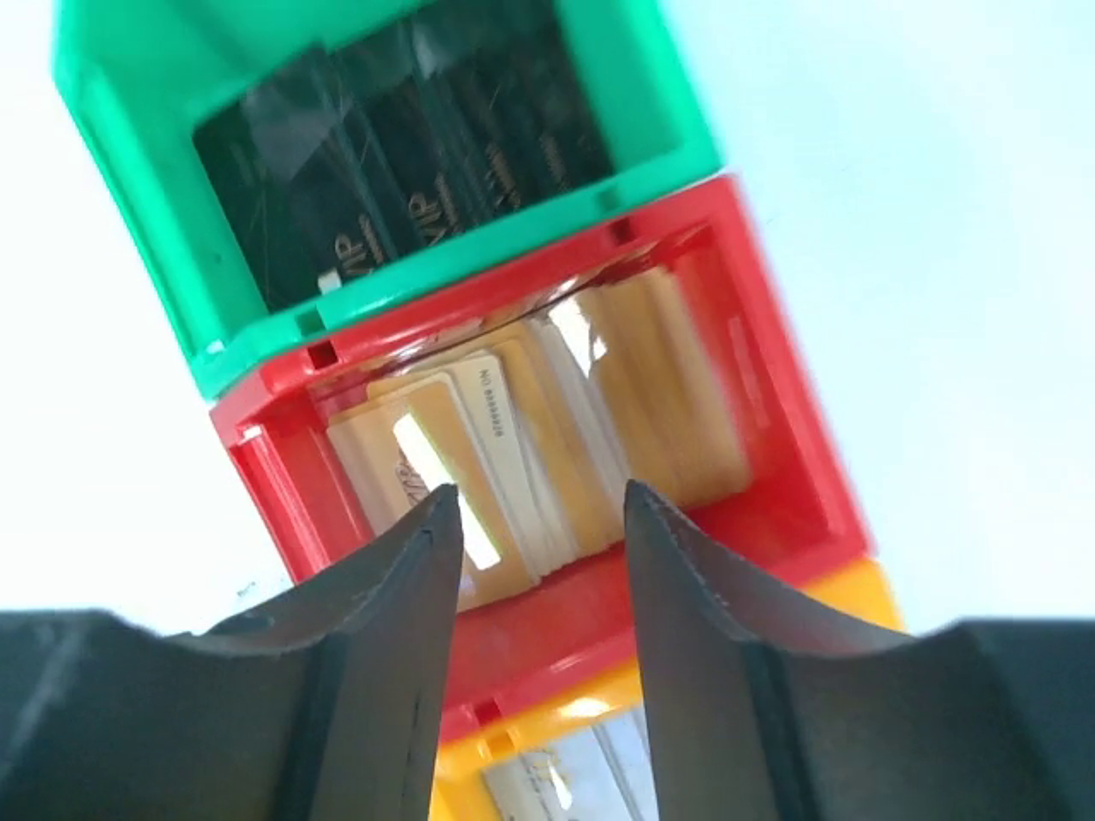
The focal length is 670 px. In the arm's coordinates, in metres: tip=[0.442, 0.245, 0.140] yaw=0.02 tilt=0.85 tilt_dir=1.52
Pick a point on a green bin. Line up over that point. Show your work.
Green bin: at (142, 67)
Spot straight below the gripper: (527, 458)
Offset right in the image: about -0.126 m
Offset up in the image: about 0.133 m
Image right, in the arm's axes = (cos(yaw), sin(yaw)) = (cos(0.02), sin(0.02)) = (1.000, 0.020)
Image up, in the arm's axes = (-sin(yaw), cos(yaw)) = (-0.020, 1.000)
Move = offset right * image right + offset up * image up = -0.126 * (1.000, 0.020) + 0.133 * (-0.020, 1.000) = (-0.129, 0.130) m
Goal = tip + move = (0.442, 0.245) + (-0.129, 0.130) = (0.313, 0.375) m
Distance to move = sqrt((-0.129)^2 + 0.130^2) = 0.183 m
Lined up to begin with (within 0.02 m)? 0.183 >= 0.02, so no
